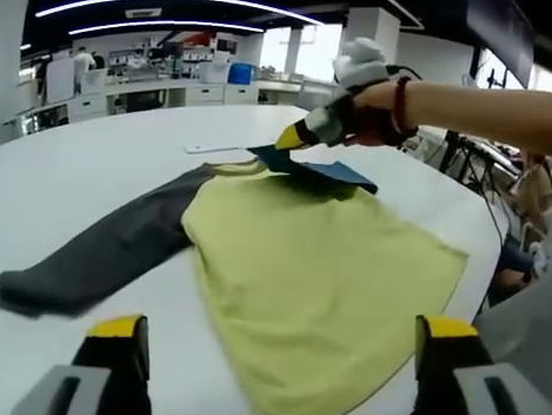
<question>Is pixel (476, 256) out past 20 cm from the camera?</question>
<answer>yep</answer>
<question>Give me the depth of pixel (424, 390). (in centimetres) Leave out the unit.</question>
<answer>5.7</answer>
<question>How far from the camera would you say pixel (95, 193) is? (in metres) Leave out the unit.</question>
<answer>0.341</answer>
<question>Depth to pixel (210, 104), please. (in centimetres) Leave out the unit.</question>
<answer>231.3</answer>
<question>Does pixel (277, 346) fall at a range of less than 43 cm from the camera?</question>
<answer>yep</answer>
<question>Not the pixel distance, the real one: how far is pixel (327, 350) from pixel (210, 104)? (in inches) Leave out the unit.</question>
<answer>99.6</answer>
